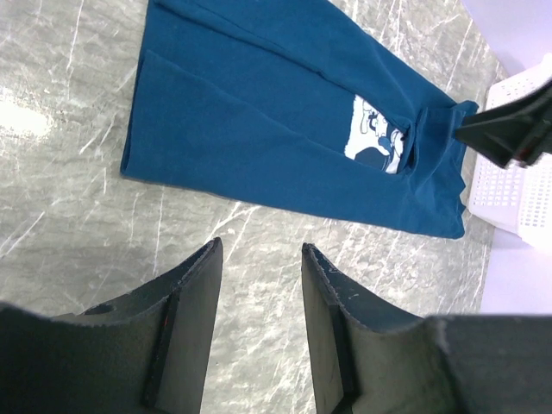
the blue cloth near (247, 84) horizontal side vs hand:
left
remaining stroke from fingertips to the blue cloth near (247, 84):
0.23 m
